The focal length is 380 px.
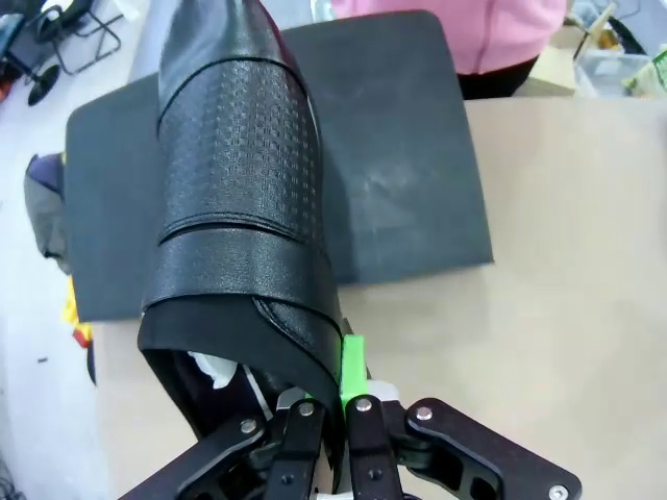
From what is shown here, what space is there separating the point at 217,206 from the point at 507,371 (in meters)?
0.332

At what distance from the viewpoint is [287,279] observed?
4.41 inches

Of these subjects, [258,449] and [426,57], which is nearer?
[258,449]

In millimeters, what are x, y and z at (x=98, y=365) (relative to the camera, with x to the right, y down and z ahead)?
(-301, 140, 404)

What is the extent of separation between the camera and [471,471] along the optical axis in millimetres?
79

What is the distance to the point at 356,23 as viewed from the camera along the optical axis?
318 millimetres

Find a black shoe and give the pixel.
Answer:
(241,177)

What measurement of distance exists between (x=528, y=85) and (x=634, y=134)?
0.988 metres

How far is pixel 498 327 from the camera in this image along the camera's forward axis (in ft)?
1.148

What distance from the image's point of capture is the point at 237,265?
108 mm

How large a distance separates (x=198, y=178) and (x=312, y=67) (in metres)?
0.254

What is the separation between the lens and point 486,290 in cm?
36.1

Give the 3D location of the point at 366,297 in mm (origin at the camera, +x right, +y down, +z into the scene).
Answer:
(32, 42, 378)

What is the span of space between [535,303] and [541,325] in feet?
0.078

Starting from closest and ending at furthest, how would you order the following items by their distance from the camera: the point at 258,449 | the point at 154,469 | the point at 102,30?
the point at 258,449
the point at 154,469
the point at 102,30

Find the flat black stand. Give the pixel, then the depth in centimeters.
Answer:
[406, 156], 31.7 centimeters

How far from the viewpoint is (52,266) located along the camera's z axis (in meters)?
1.585

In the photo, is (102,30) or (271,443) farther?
(102,30)

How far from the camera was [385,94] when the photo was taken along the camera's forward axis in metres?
0.317
